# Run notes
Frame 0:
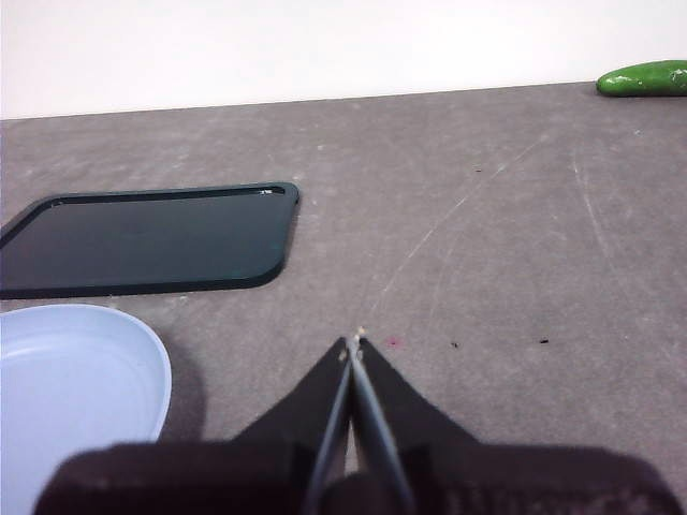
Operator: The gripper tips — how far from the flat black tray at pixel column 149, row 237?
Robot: 33.3 centimeters
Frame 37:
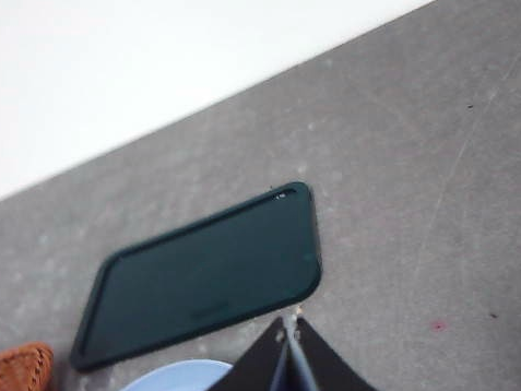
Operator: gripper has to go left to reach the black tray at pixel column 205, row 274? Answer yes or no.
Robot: Yes
